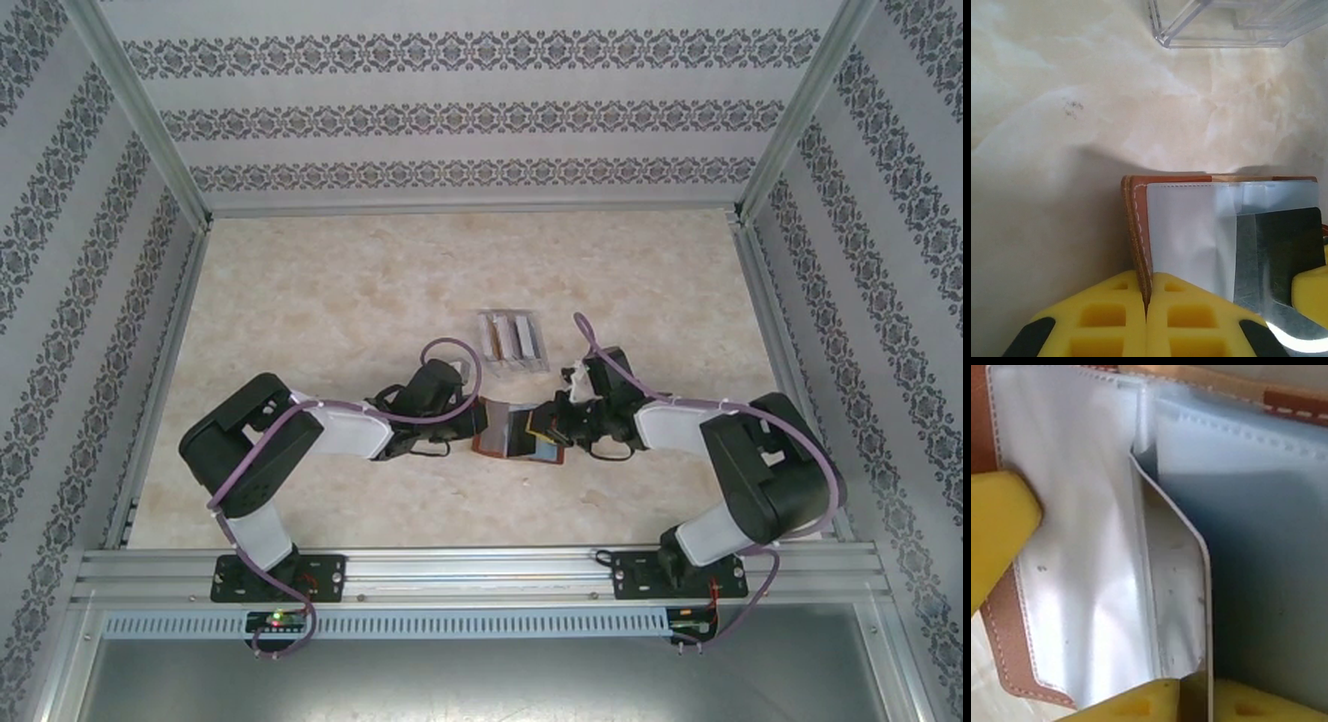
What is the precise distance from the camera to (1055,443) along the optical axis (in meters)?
0.13

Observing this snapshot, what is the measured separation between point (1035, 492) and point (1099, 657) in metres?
0.05

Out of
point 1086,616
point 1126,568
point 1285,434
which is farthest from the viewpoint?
point 1086,616

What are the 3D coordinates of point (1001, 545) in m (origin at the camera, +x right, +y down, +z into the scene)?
(-0.036, 0.000, 0.141)

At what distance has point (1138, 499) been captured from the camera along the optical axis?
0.376 ft

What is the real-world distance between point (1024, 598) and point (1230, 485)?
0.10 meters

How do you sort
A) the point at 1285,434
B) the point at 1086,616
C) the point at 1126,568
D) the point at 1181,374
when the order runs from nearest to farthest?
the point at 1285,434
the point at 1181,374
the point at 1126,568
the point at 1086,616

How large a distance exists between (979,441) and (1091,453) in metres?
0.04

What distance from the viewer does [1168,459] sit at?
93mm

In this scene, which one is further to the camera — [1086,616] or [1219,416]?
[1086,616]

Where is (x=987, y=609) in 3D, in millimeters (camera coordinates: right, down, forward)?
(-48, 19, 175)

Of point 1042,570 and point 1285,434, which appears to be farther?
point 1042,570

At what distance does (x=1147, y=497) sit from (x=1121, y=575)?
0.03 meters

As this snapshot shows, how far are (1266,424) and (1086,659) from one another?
0.330ft

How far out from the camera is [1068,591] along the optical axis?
0.15 meters

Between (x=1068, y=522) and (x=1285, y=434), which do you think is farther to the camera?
(x=1068, y=522)

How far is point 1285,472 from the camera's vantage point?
7.5cm

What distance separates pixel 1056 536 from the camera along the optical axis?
0.481ft

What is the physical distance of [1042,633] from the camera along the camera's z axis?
0.17 m

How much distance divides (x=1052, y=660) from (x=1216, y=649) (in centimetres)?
8.4

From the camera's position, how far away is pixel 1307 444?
70 millimetres

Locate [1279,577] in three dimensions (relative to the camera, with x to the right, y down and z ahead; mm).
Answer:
(19, 5, 82)

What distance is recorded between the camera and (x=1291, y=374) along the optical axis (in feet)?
0.25
